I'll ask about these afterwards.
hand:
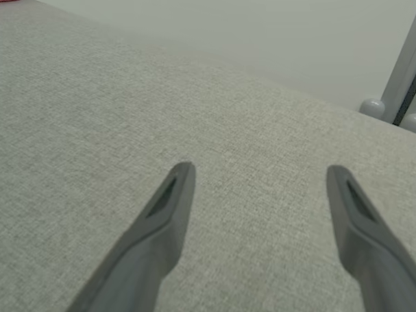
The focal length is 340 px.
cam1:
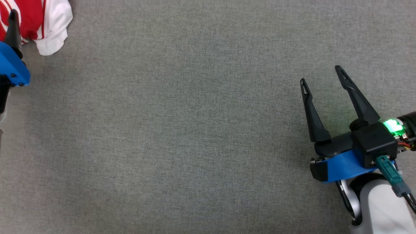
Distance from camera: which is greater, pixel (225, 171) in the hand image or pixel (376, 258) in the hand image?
Pixel (225, 171) in the hand image
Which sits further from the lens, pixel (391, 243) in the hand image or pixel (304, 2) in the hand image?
Pixel (304, 2) in the hand image
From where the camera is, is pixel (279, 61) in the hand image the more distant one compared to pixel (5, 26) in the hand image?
Yep
